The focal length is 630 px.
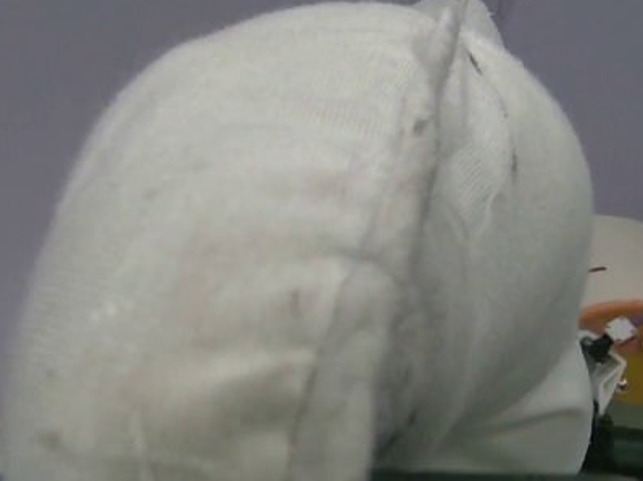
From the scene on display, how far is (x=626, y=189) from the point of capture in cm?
90.6

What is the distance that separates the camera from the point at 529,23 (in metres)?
0.943

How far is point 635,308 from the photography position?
0.712 meters

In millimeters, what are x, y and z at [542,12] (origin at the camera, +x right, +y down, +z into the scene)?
(305, -316, 924)

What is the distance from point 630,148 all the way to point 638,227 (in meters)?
0.119

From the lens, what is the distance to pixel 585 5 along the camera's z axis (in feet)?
2.877

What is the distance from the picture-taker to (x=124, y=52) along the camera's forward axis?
584mm

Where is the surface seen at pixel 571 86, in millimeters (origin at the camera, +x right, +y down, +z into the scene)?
(346, -214, 922)

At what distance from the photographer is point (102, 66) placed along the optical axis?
1.892ft

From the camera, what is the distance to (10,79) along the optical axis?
52.5cm

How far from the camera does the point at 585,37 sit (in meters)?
0.889

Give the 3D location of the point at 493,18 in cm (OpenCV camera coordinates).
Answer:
(24.2, -31.3, 93.7)

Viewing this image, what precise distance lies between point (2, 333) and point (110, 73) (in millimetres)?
311

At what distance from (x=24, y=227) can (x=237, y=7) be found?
1.006ft

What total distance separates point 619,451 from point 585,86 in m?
0.560

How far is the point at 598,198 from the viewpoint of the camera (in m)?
0.939

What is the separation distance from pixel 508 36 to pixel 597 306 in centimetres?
45.1
